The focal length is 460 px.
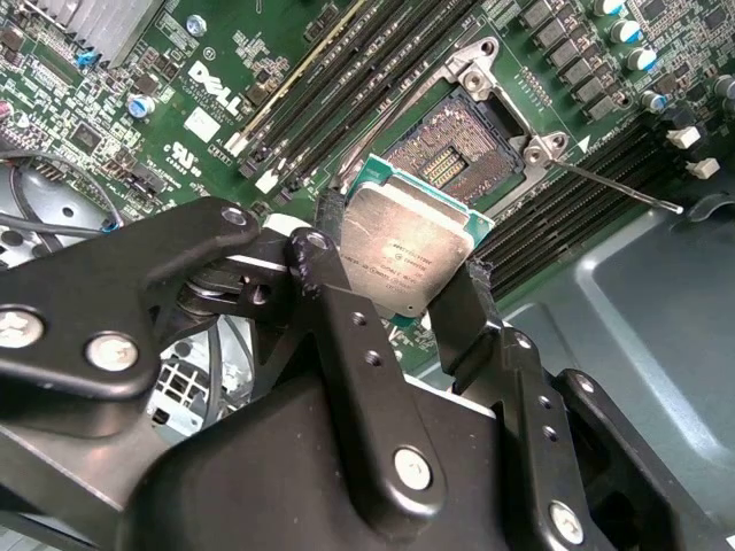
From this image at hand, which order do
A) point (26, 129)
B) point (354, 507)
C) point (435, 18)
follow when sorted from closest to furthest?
point (354, 507) < point (435, 18) < point (26, 129)

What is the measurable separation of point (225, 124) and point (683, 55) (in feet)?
0.67

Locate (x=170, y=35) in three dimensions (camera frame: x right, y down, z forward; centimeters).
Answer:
(-8.4, -10.2, 19.2)

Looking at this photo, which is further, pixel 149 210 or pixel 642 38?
pixel 149 210

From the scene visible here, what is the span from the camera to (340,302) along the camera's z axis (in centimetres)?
9.1

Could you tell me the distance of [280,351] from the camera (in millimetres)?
104

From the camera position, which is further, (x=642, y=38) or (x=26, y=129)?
(x=26, y=129)

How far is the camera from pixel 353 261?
0.15 metres

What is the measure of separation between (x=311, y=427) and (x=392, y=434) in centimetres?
1.3

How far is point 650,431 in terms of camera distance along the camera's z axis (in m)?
0.17

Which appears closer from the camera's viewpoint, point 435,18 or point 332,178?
point 435,18

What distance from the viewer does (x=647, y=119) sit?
0.20 m

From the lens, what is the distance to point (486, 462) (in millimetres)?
82

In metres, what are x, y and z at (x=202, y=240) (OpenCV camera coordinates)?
(-0.034, -0.007, 0.094)

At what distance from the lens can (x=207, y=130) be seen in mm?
213

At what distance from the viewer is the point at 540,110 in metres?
0.21

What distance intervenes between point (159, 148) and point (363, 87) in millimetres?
103

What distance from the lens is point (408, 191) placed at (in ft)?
0.46

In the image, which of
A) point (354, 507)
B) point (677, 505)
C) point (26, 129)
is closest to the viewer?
point (354, 507)

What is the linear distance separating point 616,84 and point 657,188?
6.0 cm

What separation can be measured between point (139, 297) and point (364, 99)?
15.8cm

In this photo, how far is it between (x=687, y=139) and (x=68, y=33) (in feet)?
0.87

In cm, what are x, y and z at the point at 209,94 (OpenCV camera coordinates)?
(-7.1, -8.1, 20.5)
